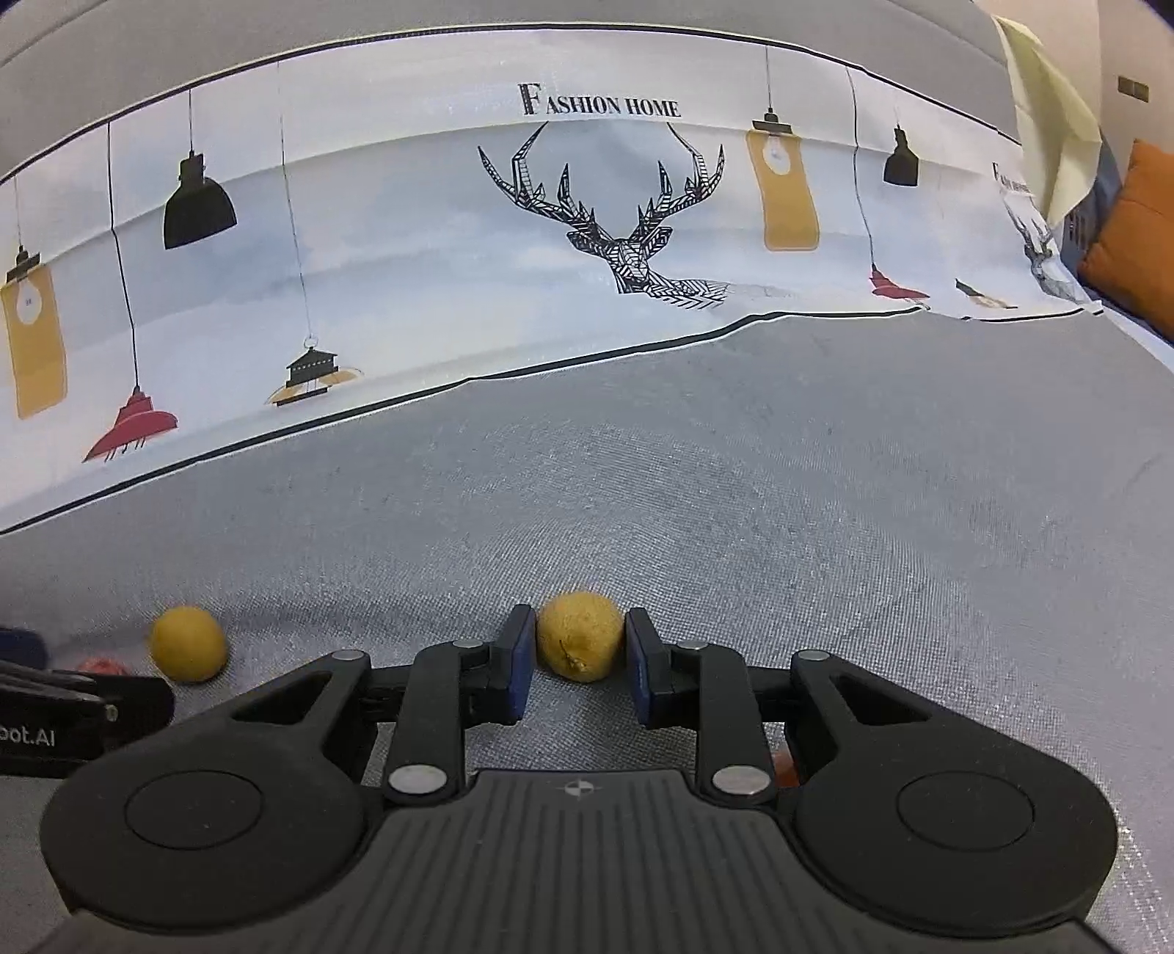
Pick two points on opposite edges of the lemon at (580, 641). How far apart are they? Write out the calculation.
Real size ≈ 2.3 cm
Edges: (580, 591), (580, 683)
Size in pixels = 683 - 591 = 92 px
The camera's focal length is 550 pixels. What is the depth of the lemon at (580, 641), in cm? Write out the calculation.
Depth = focal length · real size / size in pixels = 550 · 2.3 / 92 = 13.8 cm
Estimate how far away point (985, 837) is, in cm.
3.7
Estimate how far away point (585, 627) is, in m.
0.13
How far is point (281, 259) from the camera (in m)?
0.30
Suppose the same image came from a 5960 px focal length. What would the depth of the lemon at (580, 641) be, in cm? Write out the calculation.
Depth = focal length · real size / size in pixels = 5960 · 2.3 / 92 = 149.0 cm
